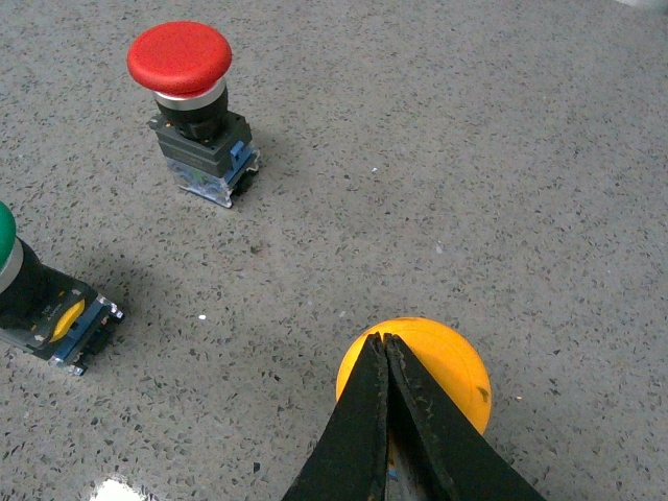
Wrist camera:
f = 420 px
Is the distance from the camera to point <79, 162> greater than the distance to the yellow button at <449, 366>? Write 1 for yes and 0 for no.

1

Is the distance from the camera to point <185, 124> greater than the distance to point <91, 151>? Write 1 for yes and 0 for no.

0

Where along the depth axis is point <573, 302>, counting from the camera?

197 mm

What's the depth of point <143, 291> in this frame?

187 mm

Measure the straight-line distance from the yellow button at <449, 366> to point <358, 278>.

97 mm

Is point <546, 245> nearer than 500 mm to the camera or not? Write 1 for yes and 0 for no.

1

